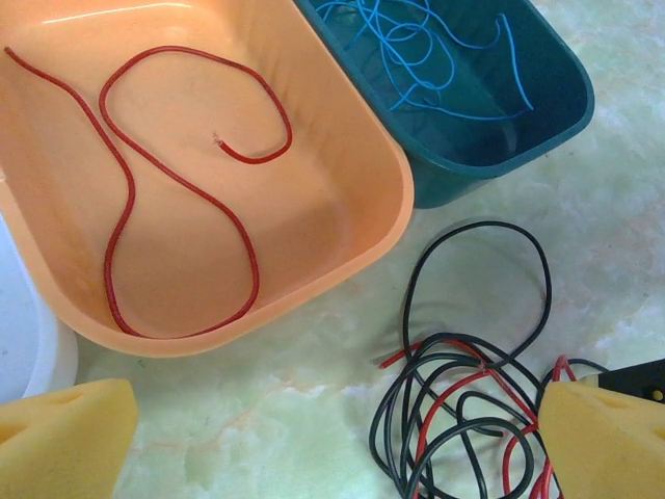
From the camera's point of view, is the teal bin at 551,115 or the spot at 59,64 farther away?
=> the teal bin at 551,115
Tell me the distance between the camera and the orange bin at 353,199. No need to be exact. Don't use digits.
=> twenty-four centimetres
Distance between the teal bin at 551,115 and the orange bin at 353,199 please
No need to be exact. Don't use digits.
=> sixteen centimetres
How far off is the spot at 620,146 from whoever took this picture? No need to be exact. Don't use digits.
=> thirty-five centimetres
